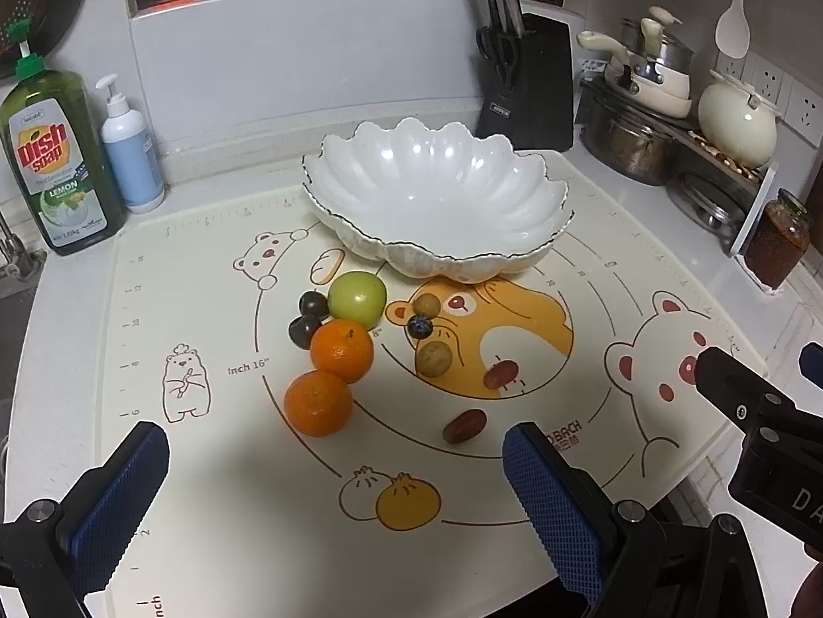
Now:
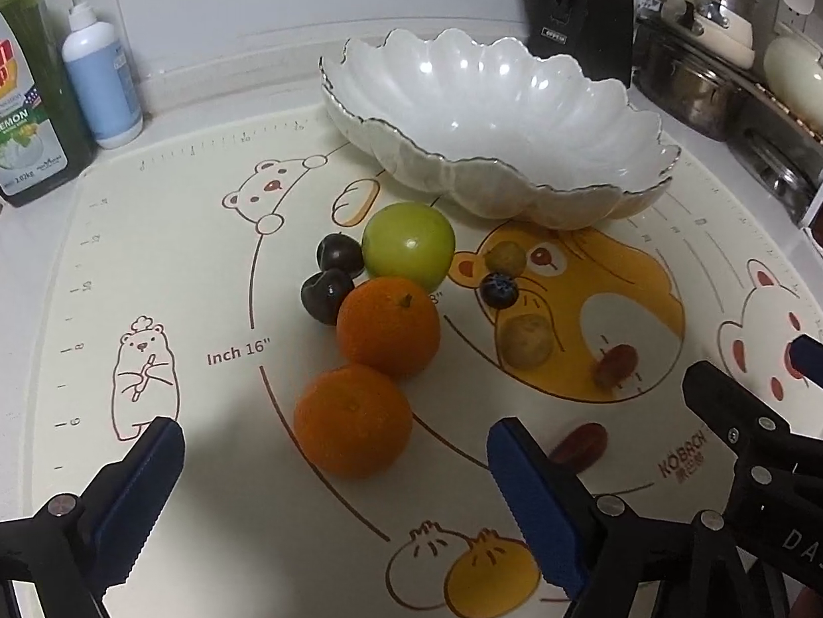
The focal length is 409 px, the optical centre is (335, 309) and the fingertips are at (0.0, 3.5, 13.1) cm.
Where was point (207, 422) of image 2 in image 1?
[228, 409]
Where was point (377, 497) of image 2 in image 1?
[331, 449]
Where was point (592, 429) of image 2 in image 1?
[475, 413]
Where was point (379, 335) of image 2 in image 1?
[333, 354]
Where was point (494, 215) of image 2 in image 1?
[420, 276]
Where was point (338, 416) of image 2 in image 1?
[307, 399]
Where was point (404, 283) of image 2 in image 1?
[351, 323]
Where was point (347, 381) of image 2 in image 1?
[314, 379]
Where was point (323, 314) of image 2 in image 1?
[302, 343]
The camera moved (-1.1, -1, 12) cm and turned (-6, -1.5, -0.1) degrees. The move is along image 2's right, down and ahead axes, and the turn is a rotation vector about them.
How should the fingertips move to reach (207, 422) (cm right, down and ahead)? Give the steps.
Match in image 1: (228, 409)
Lens distortion: small
Without the rotation = (228, 409) rotated by (6, 1.5, 0.1) degrees = (241, 364)
Disparity in y = 364 - 422 = -58 px
Pixels from centre = 364 - 309 = 55 px
Depth = (focal length * move down - pixels from centre * move ahead) / disparity = (409 * (-1) - 55 * 12) / (-58) = (-409 - 660) / (-58) = -1069 / (-58) = 18.4 cm
Right of the camera ~ -6.2 cm
Down from the camera ~ 5.4 cm
From the fingertips = (right, down, depth) - fingertips = (-6.2, 5.4, 18.4) - (0.0, 3.5, 13.1) = (-6.2, 1.9, 5.3) cm
Between the fingers? no
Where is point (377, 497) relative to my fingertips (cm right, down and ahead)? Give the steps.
Match in image 1: (331, 449)
Lens distortion: small
Without the rotation = (331, 449) rotated by (6, 1.5, 0.1) degrees = (341, 403)
Disparity in y = 403 - 497 = -94 px
Pixels from centre = 403 - 309 = 94 px
Depth = (focal length * move down - pixels from centre * move ahead) / disparity = (409 * (-1) - 94 * 12) / (-94) = (-409 - 1128) / (-94) = -1537 / (-94) = 16.4 cm
Right of the camera ~ 1.8 cm
Down from the camera ~ 8.2 cm
From the fingertips = (right, down, depth) - fingertips = (1.8, 8.2, 16.4) - (0.0, 3.5, 13.1) = (1.8, 4.7, 3.3) cm
Between the fingers? no
